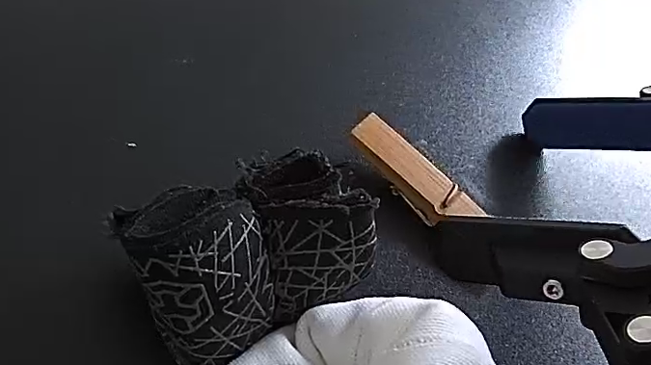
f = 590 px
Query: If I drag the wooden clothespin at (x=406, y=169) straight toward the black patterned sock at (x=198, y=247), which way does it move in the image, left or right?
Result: left
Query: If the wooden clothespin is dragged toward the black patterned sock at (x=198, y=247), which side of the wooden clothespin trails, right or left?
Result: right
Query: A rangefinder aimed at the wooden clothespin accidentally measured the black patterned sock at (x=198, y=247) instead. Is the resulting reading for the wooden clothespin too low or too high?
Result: too low
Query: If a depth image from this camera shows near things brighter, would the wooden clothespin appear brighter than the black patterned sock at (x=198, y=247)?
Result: no
